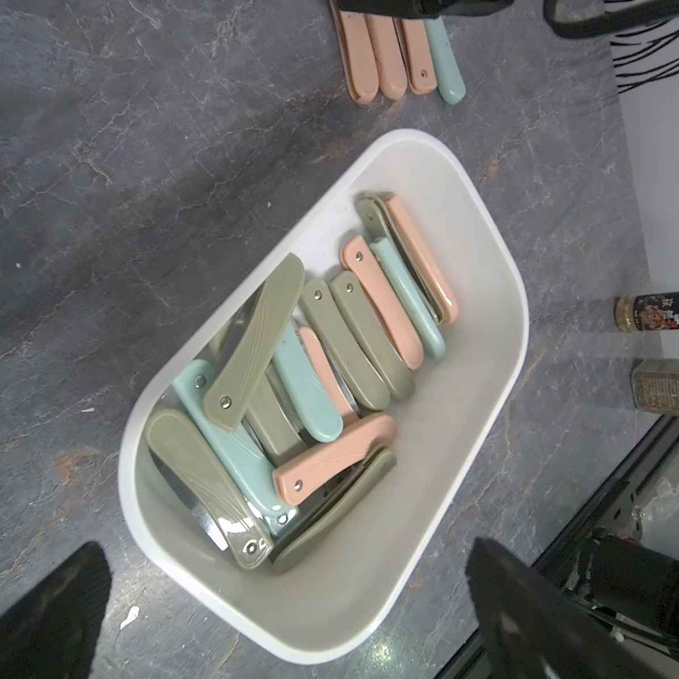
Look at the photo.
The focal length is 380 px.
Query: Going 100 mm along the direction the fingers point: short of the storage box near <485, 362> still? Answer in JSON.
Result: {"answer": true}
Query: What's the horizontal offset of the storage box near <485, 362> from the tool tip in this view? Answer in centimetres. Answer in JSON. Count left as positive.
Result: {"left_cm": -13.9}
